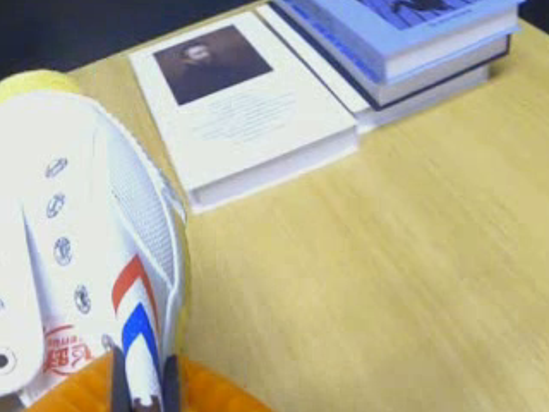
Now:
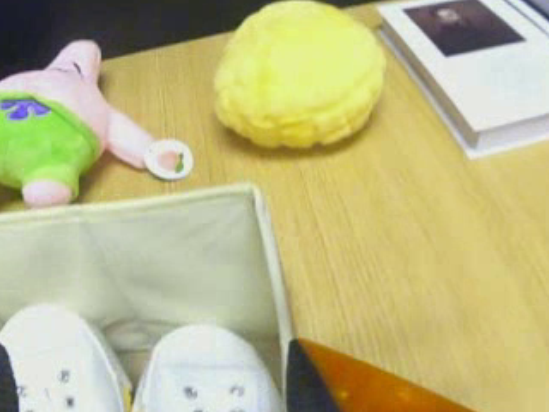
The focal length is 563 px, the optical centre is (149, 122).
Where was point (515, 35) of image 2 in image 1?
[263, 65]
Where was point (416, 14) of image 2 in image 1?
[164, 57]
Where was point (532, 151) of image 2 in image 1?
[264, 198]
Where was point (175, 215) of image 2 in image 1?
out of view
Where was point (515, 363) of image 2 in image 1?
out of view
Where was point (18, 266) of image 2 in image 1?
out of view
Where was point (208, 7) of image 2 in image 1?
out of view
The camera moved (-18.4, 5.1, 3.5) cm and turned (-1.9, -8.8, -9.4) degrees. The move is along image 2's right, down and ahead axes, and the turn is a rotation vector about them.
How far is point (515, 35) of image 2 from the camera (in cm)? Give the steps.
In image 1: (263, 65)
Lens distortion: too large to triangulate
Estimated depth ≈ 52.2 cm
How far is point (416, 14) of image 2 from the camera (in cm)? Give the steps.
In image 1: (164, 57)
Lens distortion: too large to triangulate
Estimated depth ≈ 61.8 cm
